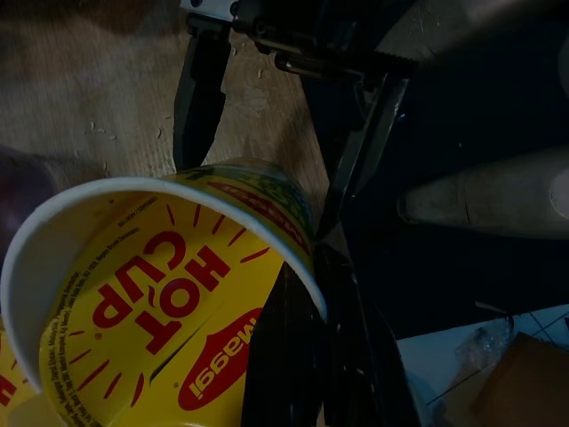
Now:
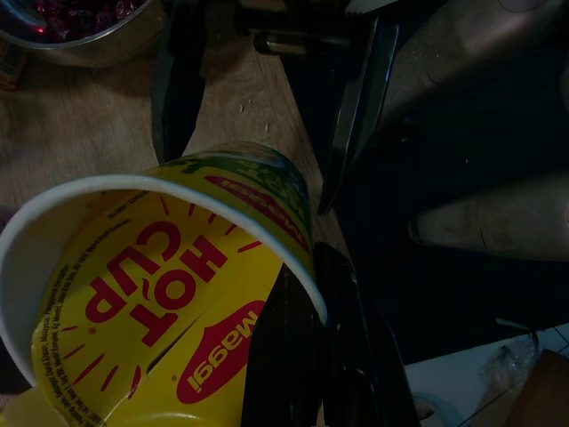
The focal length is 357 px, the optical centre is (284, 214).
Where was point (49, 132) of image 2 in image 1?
[30, 66]
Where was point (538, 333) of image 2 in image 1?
[514, 317]
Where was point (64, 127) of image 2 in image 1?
[46, 62]
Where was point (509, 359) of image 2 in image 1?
[485, 341]
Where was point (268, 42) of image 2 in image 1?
moved
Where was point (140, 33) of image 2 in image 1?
out of view
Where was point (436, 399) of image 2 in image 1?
[411, 376]
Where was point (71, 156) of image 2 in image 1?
[53, 92]
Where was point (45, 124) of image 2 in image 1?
[26, 57]
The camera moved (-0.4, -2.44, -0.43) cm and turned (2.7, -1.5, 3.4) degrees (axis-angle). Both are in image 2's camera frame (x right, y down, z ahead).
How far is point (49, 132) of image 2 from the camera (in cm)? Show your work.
In image 1: (30, 66)
Lens distortion: small
Without the rotation = (30, 66) rotated by (-2.7, 1.5, -3.4) degrees = (40, 102)
Parallax in y = 102 − 132 = -30 px
Pixels from centre = 102 − 214 = -112 px
Depth = (focal length × move down − pixels from centre × move ahead) / parallax = (357 × (-2.44) − (-112) × (-0.43)) / (-30) = (-871.08 − 48.16) / (-30) = -919.24 / (-30) = 30.6 cm
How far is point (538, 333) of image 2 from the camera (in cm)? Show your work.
In image 1: (514, 317)
Lens distortion: small
Without the rotation = (514, 317) rotated by (-2.7, 1.5, -3.4) degrees = (537, 323)
Parallax in y = 323 − 333 = -10 px
Pixels from centre = 323 − 214 = 109 px
Depth = (focal length × move down − pixels from centre × move ahead) / parallax = (357 × (-2.44) − 109 × (-0.43)) / (-10) = (-871.08 − (-46.87)) / (-10) = -824.21 / (-10) = 82.4 cm
